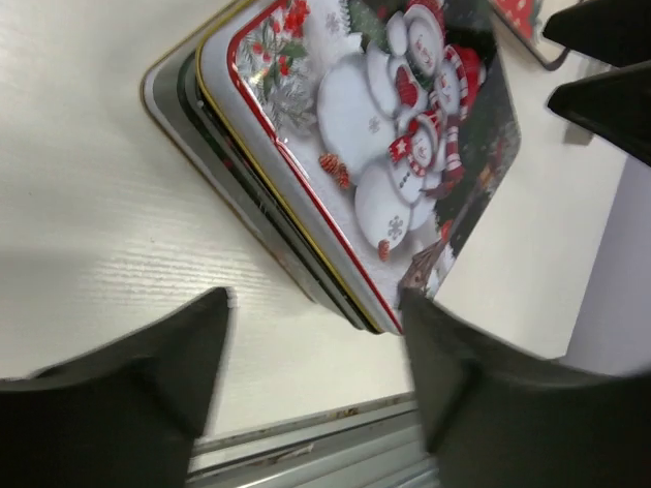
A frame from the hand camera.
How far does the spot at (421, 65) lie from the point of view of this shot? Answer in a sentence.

The spot at (421, 65) sits about 18.4 centimeters away.

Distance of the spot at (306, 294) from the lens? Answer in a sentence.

Its depth is about 25.7 centimeters.

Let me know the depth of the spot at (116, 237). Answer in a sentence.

The spot at (116, 237) sits about 17.6 centimeters away.

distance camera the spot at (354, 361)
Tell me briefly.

Depth: 30.5 centimeters.

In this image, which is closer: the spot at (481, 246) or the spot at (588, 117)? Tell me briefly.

Looks like the spot at (588, 117).

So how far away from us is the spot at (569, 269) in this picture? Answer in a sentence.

It's 58.4 centimeters away.

